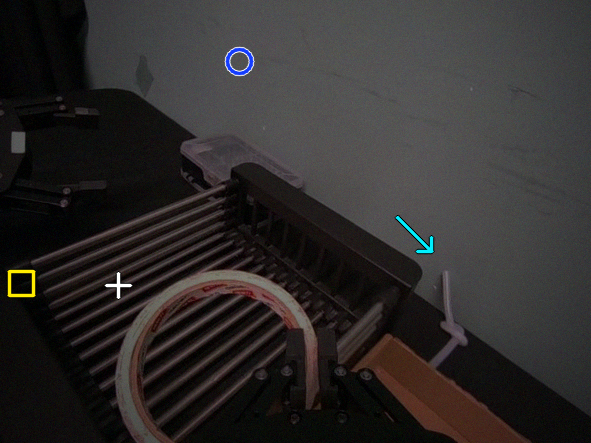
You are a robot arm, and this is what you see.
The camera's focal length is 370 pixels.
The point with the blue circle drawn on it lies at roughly 0.490 m from the camera.
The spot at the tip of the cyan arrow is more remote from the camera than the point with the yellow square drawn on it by 0.119 m.
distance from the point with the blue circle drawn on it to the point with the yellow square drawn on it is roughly 0.372 m
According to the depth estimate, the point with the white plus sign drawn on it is 0.332 m from the camera.
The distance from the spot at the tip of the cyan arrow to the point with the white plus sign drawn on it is 0.307 m.
